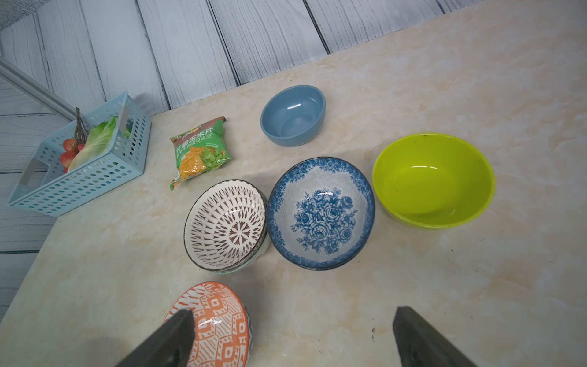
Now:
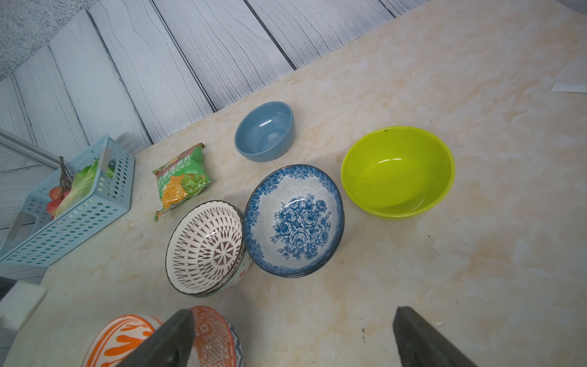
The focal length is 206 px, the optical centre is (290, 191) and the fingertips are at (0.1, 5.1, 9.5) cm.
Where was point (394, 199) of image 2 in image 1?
[421, 207]
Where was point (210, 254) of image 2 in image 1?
[226, 232]
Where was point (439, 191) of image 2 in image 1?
[474, 209]
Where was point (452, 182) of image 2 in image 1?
[489, 202]
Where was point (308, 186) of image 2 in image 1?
[336, 180]
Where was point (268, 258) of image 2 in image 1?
[289, 246]
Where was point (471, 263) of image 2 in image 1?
[491, 284]
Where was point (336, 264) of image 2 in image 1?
[352, 262]
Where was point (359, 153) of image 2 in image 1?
[392, 154]
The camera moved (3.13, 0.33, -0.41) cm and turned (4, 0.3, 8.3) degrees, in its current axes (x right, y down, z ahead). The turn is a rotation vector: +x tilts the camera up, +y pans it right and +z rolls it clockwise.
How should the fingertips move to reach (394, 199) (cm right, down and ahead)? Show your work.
In image 1: (421, 207)
Lens distortion: small
Corrected for the turn = (421, 207) rotated by (-4, -0.3, -8.3) degrees = (422, 202)
Shift in x = 422 - 394 = 28 px
Pixels from centre = 422 - 290 = 132 px
Depth = (focal length × move right - pixels from centre × move ahead) / shift = (206 × 3.13 - 132 × (-0.41)) / 28 = (644.78 - (-54.12)) / 28 = 698.9 / 28 = 25.0 cm
Right of the camera ≈ 12.6 cm
Down from the camera ≈ 0.8 cm
From the fingertips = (right, down, depth) - fingertips = (12.6, 0.8, 25.0) - (0.1, 5.1, 9.5) = (12.5, -4.3, 15.5) cm
Would the fingertips close on that exact spot? no
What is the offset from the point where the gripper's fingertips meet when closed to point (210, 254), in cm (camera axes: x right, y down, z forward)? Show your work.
In image 1: (226, 232)
Lens distortion: small
Corrected for the turn = (226, 232) rotated by (-4, -0.3, -8.3) degrees = (231, 256)
Shift in x = 231 - 210 = 21 px
Pixels from centre = 231 - 290 = -59 px
Depth = (focal length × move right - pixels from centre × move ahead) / shift = (206 × 3.13 - (-59) × (-0.41)) / 21 = (644.78 - 24.19) / 21 = 620.59 / 21 = 29.6 cm
Right of the camera ≈ -11.5 cm
Down from the camera ≈ 8.3 cm
From the fingertips = (right, down, depth) - fingertips = (-11.5, 8.3, 29.6) - (0.1, 5.1, 9.5) = (-11.6, 3.2, 20.1) cm
Would the fingertips close on that exact spot? no
